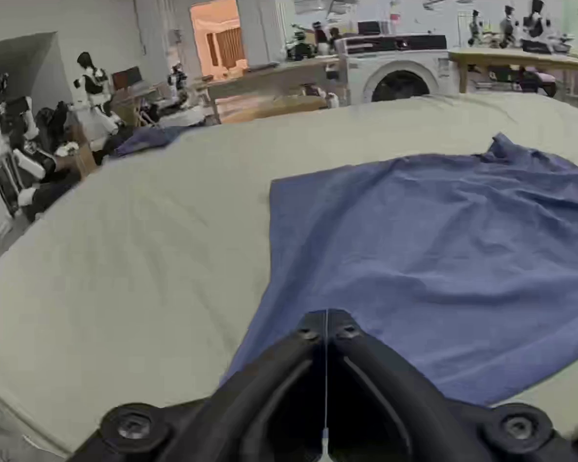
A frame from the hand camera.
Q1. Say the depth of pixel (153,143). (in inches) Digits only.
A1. 36.2

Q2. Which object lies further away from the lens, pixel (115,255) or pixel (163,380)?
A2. pixel (115,255)

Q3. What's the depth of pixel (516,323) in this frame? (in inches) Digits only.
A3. 7.7

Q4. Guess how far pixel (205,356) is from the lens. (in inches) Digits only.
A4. 10.2

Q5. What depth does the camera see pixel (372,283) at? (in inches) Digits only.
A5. 11.1

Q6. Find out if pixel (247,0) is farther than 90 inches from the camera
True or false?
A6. True.

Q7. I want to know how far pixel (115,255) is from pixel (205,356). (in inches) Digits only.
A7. 11.1

